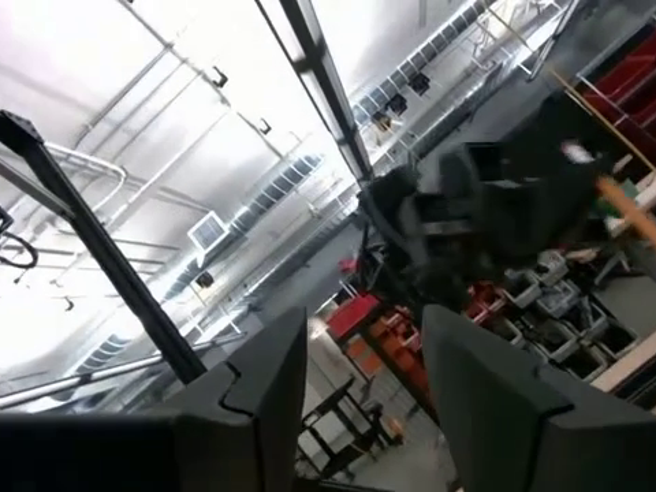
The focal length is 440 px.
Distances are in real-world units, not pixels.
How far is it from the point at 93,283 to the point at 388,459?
309.9 centimetres

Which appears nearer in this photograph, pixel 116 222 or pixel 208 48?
pixel 208 48

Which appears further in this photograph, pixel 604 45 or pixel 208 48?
pixel 604 45

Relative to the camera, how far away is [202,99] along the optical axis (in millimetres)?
3090

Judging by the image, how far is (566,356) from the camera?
2.028 m

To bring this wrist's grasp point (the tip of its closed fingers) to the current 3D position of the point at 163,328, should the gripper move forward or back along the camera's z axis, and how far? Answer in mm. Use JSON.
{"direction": "forward", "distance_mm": 615}

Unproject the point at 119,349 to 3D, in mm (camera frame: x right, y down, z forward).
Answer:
(-2036, 1006, 4250)

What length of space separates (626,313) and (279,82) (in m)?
3.074

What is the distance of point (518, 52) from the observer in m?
4.969

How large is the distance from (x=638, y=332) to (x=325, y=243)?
3.170 metres

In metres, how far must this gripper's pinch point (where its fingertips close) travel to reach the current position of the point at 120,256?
0.748

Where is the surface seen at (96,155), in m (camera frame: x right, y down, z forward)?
(-1.474, -0.577, 2.772)

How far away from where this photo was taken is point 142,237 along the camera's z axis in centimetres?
370.1

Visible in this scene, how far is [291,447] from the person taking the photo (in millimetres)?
82

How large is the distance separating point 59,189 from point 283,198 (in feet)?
12.302

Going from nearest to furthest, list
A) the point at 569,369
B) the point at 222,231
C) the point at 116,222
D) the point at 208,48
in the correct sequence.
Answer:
the point at 569,369 < the point at 208,48 < the point at 116,222 < the point at 222,231

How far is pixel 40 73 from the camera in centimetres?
215.4

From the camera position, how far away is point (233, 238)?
4.388 metres

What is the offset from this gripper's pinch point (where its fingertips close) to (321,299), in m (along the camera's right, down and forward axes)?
(-0.084, 0.590, 4.894)

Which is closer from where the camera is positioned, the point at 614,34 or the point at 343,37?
the point at 343,37

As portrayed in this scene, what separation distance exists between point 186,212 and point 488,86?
358.9 cm

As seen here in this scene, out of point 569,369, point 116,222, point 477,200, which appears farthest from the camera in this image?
point 116,222

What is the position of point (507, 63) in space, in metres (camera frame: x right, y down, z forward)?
(2.020, -2.057, 5.011)

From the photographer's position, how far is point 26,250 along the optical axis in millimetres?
2677

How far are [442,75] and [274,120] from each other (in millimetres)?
2126

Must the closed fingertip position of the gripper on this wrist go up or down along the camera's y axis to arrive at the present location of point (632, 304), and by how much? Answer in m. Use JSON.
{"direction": "down", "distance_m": 0.398}

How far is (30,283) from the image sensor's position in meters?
3.092
